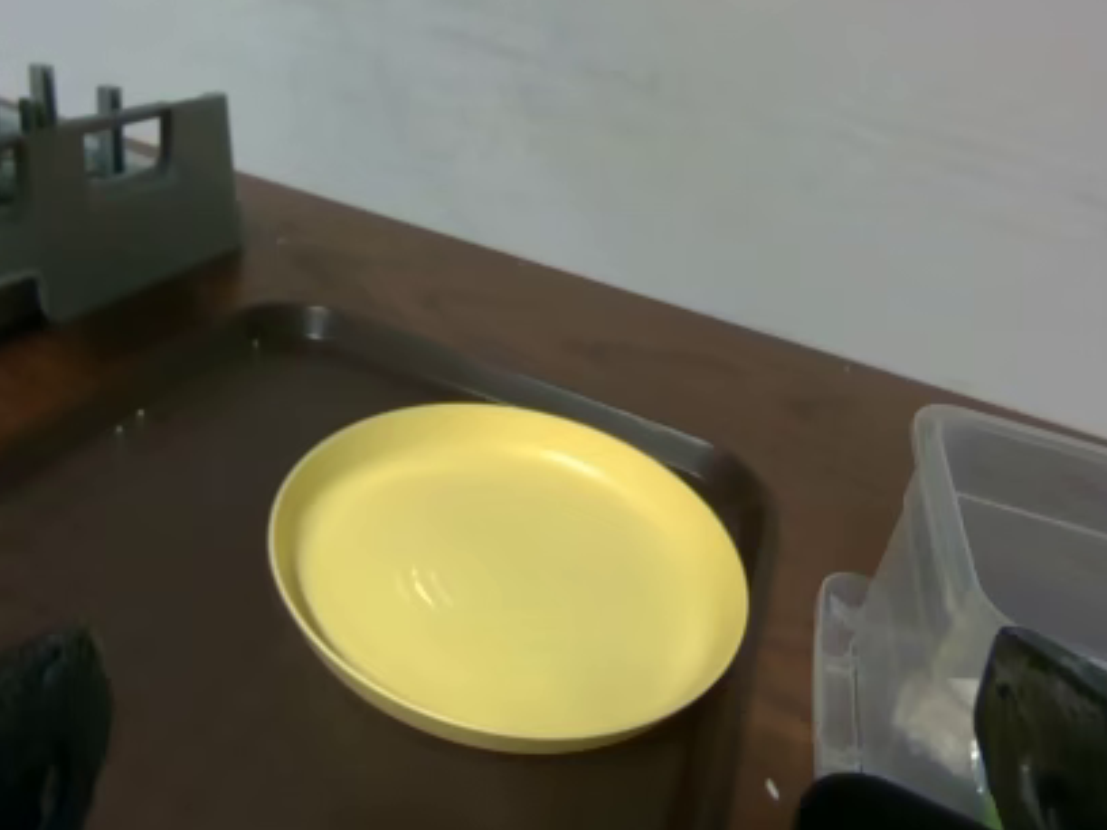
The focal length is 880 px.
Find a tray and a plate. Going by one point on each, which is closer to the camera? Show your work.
Tray: pixel (264, 777), depth ≈ 26.0 cm
Plate: pixel (506, 562), depth ≈ 35.6 cm
Comparison: 26.0 < 35.6
Answer: tray
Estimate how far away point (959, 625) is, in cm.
23.6
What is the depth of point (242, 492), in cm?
36.7
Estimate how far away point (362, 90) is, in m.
0.632
